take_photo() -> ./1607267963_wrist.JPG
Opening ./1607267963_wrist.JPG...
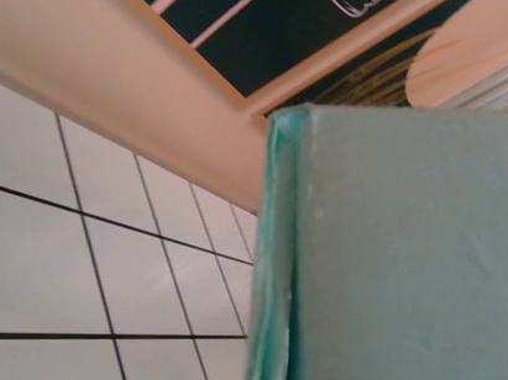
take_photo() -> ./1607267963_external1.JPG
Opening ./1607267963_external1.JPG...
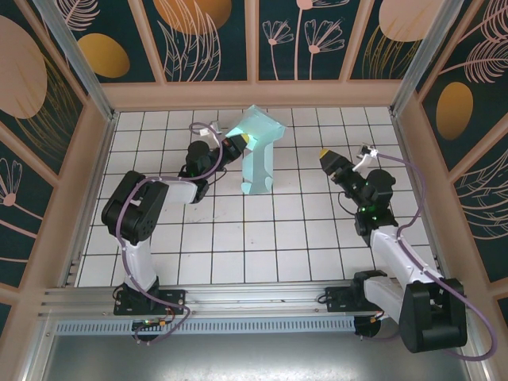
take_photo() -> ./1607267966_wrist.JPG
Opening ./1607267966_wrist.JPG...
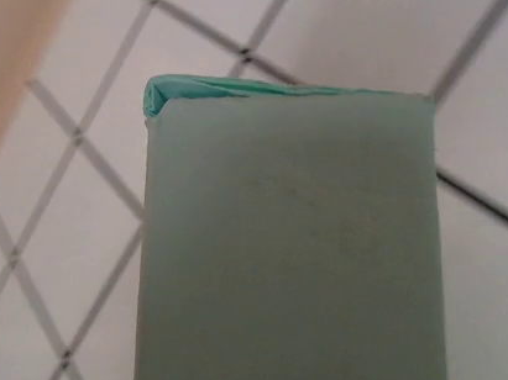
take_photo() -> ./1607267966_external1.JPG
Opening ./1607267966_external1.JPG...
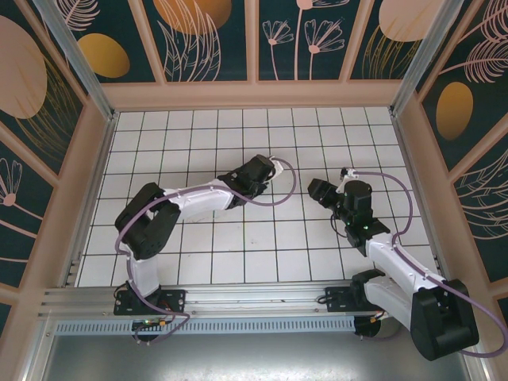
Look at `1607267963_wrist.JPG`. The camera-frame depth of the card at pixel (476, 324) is 62 millimeters.
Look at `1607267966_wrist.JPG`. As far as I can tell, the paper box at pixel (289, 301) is 62 millimeters from the camera.
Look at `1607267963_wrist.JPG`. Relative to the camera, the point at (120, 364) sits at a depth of 324 millimeters.
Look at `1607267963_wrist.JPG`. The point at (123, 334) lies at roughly 343 millimeters from the camera.
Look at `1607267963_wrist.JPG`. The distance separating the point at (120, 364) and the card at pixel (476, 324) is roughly 305 millimeters.
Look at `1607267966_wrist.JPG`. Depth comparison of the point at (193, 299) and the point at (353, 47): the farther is the point at (353, 47).
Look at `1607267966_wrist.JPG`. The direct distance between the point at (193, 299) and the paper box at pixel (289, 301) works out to 12 millimeters.
